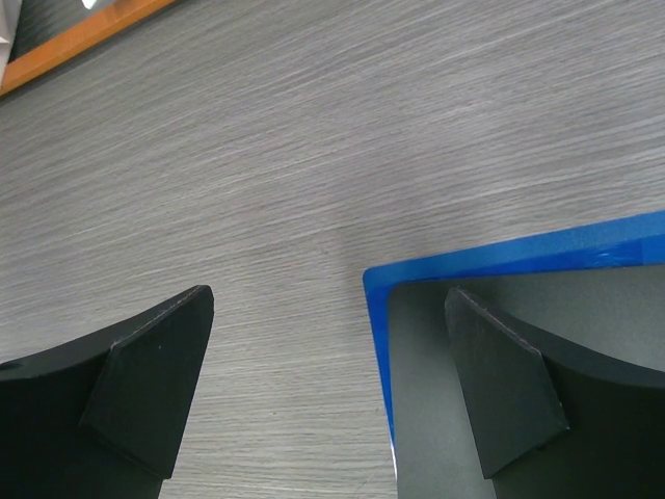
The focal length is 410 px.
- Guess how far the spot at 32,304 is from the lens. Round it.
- I'd estimate 0.38 m.
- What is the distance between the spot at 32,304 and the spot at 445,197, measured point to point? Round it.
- Roughly 0.39 m.
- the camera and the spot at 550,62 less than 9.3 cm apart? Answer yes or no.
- No.
